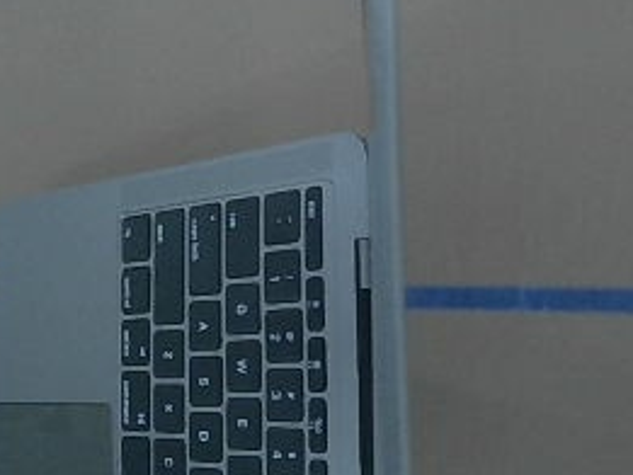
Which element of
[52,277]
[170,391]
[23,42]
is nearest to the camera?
[170,391]

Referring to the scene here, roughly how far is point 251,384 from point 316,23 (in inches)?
7.54

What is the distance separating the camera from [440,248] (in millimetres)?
470

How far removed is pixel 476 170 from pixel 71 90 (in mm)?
184

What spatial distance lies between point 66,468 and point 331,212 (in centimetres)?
16.5

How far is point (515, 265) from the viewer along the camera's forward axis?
0.464 m

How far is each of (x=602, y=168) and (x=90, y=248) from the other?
20.7 cm

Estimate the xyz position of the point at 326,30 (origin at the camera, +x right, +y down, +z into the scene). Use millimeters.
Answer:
(4, -88, 488)

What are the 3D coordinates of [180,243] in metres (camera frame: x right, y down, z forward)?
(-0.047, 0.002, 0.391)

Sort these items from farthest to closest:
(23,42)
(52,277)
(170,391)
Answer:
(23,42) → (52,277) → (170,391)

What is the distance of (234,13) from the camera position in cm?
49.7

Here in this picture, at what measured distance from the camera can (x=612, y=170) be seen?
46.0 centimetres

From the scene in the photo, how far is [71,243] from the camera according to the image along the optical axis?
17.28 inches

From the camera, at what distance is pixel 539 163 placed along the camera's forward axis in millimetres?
466

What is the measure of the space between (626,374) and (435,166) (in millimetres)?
116

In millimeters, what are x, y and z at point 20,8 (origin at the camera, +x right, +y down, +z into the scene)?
(-133, -103, 516)

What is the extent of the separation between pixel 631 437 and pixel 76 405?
22.0 cm

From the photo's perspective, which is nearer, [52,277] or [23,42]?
[52,277]

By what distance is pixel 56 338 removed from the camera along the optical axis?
1.447ft

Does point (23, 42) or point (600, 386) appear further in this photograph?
point (23, 42)

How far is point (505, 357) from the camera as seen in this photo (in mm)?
460

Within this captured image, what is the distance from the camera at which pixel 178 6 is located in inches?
19.75
